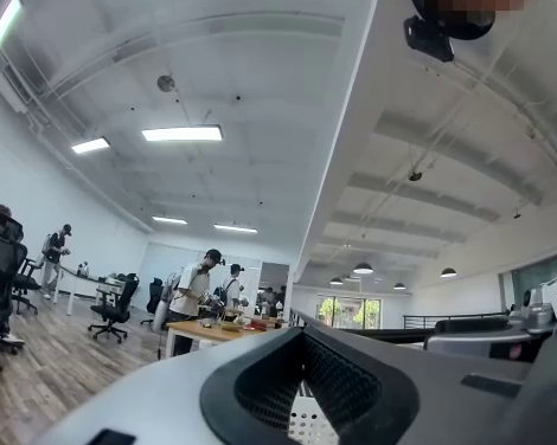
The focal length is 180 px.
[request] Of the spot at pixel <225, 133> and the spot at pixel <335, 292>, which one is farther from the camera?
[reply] the spot at pixel <335, 292>
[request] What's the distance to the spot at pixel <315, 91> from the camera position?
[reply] 2.10 m
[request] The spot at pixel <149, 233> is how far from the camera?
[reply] 5.70 m
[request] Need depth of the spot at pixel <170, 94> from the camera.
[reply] 2.32 m
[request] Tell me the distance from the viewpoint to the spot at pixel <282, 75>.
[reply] 1.97 m
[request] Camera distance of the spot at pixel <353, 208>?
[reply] 4.47 m
